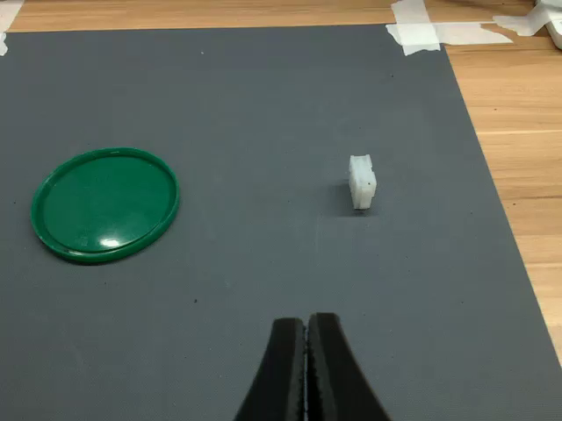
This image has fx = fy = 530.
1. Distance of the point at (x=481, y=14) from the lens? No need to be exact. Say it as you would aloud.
four hundred sixty-two millimetres
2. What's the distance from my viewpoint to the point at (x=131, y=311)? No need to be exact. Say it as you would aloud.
two hundred eighty-nine millimetres
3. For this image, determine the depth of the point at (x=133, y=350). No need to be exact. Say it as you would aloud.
two hundred seventy-five millimetres
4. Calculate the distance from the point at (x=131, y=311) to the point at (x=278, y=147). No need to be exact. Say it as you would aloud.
one hundred forty-seven millimetres
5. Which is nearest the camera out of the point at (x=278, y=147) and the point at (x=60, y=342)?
the point at (x=60, y=342)
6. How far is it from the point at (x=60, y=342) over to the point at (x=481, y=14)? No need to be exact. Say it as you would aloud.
four hundred fourteen millimetres
